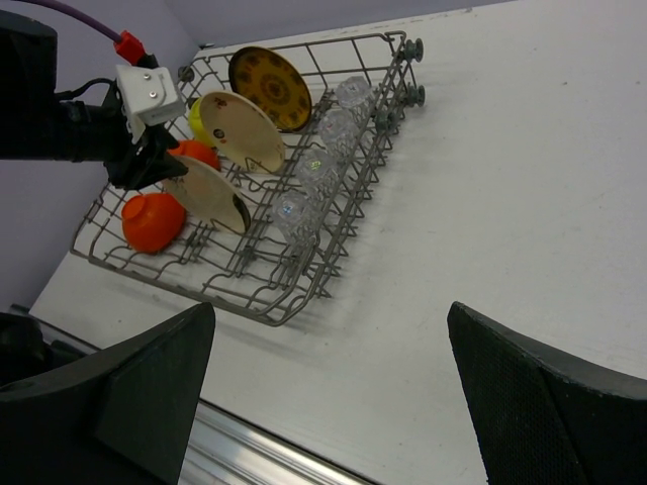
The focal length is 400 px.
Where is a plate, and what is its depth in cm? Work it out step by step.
Position in the image: (261, 75)
Edge pixels: (235, 54), (310, 117)
Span in the image = sqrt((310 - 235)**2 + (117 - 54)**2) = 98 px
Physical span ~ 14.6 cm
Depth = focal length * physical span / span in the image = 400 * 14.6 / 98 = 59.6 cm
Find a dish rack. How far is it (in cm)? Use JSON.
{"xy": [253, 277], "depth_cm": 55.0}
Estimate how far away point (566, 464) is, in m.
0.074
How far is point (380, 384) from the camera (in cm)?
41.4
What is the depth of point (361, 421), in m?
0.404
